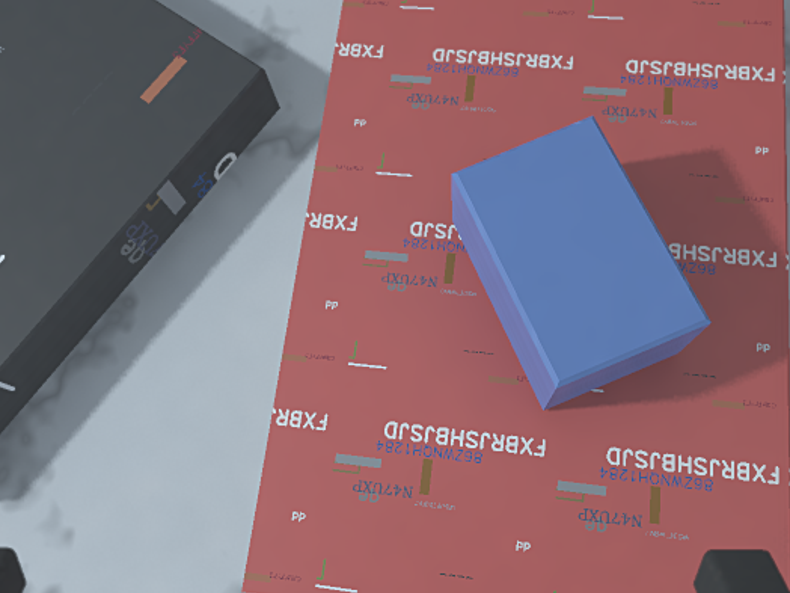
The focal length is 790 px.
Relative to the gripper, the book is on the right.
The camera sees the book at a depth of 0.222 m.
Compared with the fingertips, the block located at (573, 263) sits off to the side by 0.050 m to the right.
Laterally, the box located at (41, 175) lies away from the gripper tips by 0.099 m to the left.
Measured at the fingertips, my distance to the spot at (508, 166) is 0.126 m.
